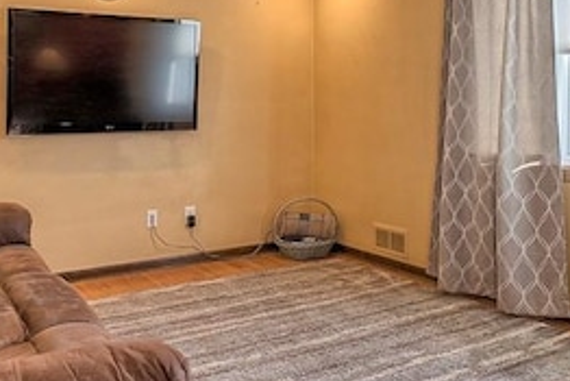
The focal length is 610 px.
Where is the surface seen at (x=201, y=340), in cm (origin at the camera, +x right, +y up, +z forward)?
(-41, -70, 303)

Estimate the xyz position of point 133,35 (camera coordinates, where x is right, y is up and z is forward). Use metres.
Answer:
(-1.03, 1.06, 4.02)

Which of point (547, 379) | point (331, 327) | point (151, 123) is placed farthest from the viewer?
point (151, 123)

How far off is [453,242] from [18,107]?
2789 mm

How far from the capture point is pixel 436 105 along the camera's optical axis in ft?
13.0

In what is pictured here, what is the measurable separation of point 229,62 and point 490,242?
224cm

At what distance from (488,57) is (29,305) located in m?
2.77

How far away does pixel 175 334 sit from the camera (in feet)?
10.2

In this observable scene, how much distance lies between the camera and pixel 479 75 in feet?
11.8

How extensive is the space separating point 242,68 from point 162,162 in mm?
951

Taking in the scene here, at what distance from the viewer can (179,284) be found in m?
3.98

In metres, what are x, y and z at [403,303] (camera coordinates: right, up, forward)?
(0.66, -0.62, 3.62)

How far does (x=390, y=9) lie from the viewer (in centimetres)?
422

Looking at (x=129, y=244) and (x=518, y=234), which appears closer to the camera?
(x=518, y=234)

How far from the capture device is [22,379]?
117 centimetres

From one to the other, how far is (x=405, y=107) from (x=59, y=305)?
9.28ft

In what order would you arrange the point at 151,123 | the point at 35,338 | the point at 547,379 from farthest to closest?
the point at 151,123 > the point at 547,379 > the point at 35,338

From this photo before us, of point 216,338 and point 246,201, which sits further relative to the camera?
point 246,201

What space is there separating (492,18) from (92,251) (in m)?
2.95

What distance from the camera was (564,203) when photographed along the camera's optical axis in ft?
10.8

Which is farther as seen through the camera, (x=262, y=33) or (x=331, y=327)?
(x=262, y=33)

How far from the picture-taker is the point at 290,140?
4.95 metres

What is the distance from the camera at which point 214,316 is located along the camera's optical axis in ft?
11.0
